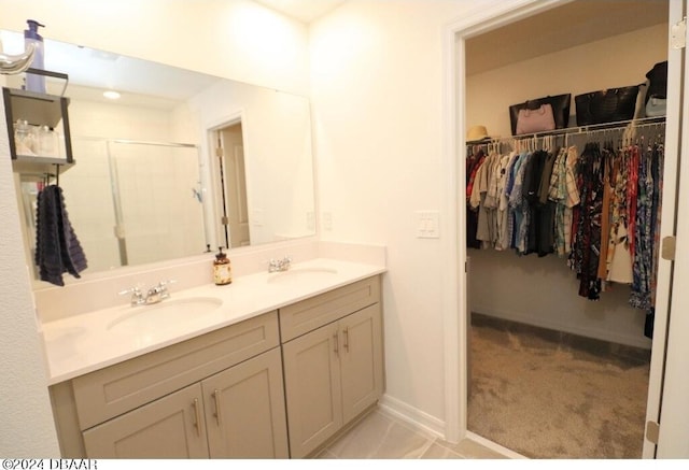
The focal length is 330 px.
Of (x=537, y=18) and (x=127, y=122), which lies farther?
(x=537, y=18)

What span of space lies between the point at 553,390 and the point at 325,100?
229cm

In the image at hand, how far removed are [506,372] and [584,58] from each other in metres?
2.38

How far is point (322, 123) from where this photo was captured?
6.81 feet

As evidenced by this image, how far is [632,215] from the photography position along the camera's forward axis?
2.02m

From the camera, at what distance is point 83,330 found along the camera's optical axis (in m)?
1.15

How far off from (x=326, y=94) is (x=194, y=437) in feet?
6.02

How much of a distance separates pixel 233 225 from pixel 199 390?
942mm

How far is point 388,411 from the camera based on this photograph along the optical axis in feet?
6.40

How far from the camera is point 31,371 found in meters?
0.51

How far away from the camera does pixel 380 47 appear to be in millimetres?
1738

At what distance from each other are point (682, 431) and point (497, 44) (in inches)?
100

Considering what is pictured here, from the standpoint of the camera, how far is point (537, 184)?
238 centimetres

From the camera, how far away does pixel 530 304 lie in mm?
2971

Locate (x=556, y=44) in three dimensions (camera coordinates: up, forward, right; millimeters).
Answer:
(1449, 2525, 1609)

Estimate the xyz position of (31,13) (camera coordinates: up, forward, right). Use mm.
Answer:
(796, 1191, -1122)

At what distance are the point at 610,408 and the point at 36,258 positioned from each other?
113 inches

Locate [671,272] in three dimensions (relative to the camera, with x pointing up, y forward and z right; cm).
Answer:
(-13, 114, 112)

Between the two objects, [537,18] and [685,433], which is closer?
[685,433]

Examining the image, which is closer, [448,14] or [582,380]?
[448,14]

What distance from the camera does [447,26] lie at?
4.89 feet

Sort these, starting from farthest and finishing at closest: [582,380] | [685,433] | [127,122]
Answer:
[582,380], [127,122], [685,433]

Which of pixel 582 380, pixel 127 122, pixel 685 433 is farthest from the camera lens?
pixel 582 380
